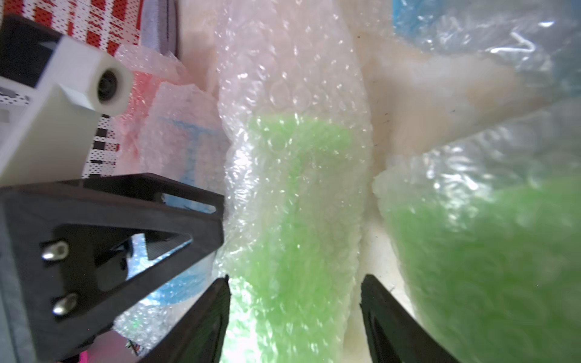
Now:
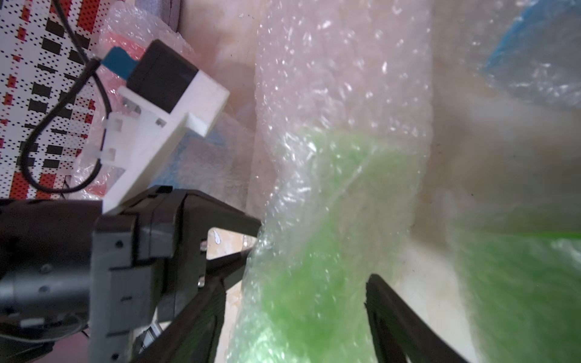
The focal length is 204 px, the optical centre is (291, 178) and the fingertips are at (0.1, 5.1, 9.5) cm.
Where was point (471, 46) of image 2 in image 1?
[375, 14]
